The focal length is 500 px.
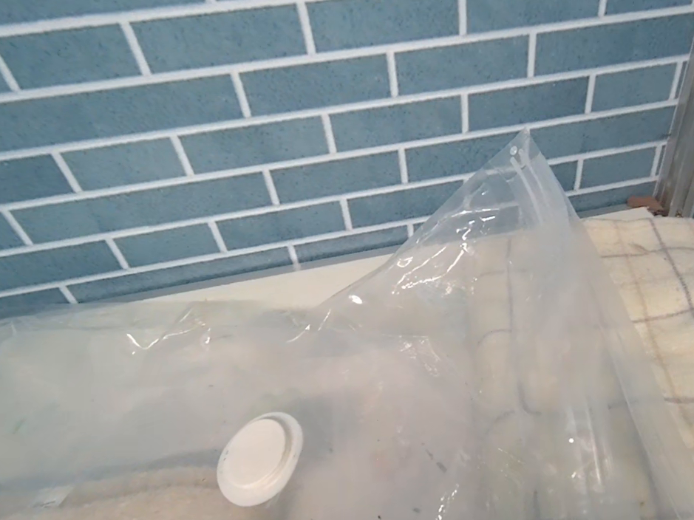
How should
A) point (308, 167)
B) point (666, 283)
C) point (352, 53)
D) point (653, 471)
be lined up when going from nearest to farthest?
1. point (653, 471)
2. point (666, 283)
3. point (352, 53)
4. point (308, 167)

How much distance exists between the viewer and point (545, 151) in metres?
0.49

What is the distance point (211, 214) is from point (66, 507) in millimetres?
260

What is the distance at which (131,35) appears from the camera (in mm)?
422

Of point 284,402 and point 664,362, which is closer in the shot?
point 664,362

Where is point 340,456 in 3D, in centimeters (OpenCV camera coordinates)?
(-0.2, 12.9, 35.0)

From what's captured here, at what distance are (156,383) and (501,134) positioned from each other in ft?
1.21

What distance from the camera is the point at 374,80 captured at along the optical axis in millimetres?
442

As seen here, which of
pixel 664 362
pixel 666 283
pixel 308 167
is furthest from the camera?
pixel 308 167

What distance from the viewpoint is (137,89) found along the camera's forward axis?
445 mm

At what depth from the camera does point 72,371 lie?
18.57 inches

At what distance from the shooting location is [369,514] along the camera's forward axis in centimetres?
31.5

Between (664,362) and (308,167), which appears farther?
(308,167)

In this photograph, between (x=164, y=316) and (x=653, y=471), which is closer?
(x=653, y=471)

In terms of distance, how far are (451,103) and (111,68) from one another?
269 millimetres

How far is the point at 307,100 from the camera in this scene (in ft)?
1.48

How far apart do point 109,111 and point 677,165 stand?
536 millimetres

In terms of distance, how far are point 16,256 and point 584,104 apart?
547mm

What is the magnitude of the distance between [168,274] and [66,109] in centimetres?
16.2

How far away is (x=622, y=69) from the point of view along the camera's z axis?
44.5cm

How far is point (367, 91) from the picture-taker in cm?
44.6

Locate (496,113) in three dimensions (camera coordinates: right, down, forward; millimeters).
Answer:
(144, -129, 463)

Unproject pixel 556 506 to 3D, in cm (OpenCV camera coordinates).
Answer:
(11.6, 12.8, 25.1)
